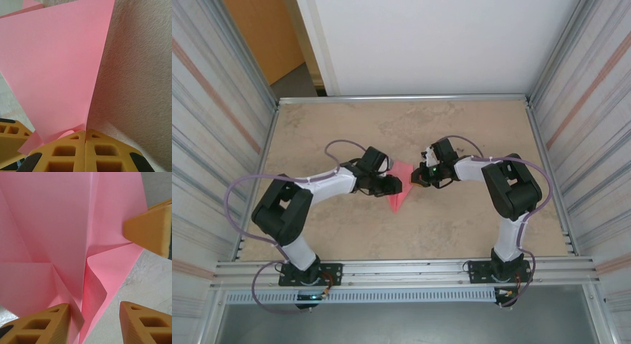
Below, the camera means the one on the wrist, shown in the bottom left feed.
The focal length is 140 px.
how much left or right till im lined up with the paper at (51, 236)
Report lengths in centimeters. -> 3 left
